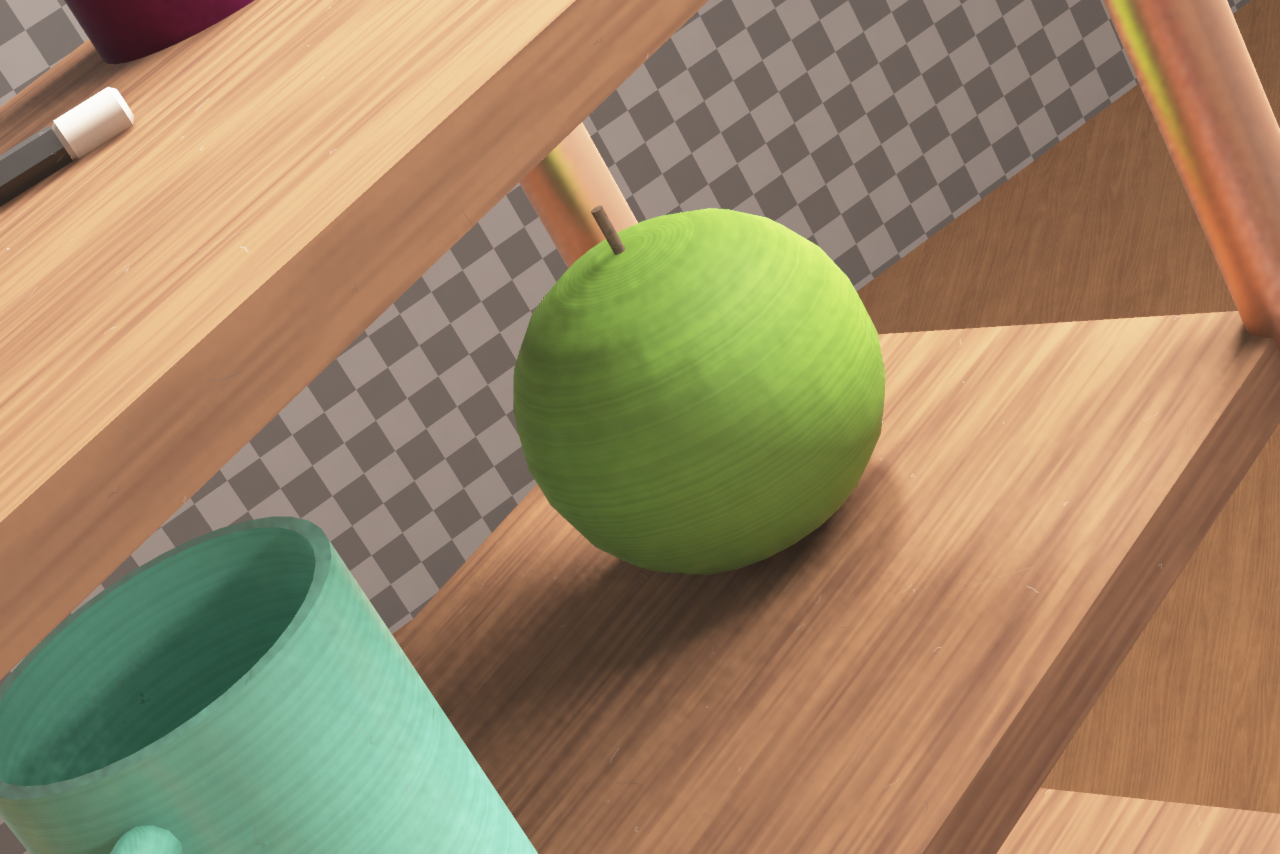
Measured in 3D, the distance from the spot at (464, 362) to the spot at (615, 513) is 3.23 meters.
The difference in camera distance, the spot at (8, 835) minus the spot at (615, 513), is 3.08 meters.
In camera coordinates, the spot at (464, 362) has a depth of 3.68 meters.
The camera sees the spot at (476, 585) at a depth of 0.54 meters.
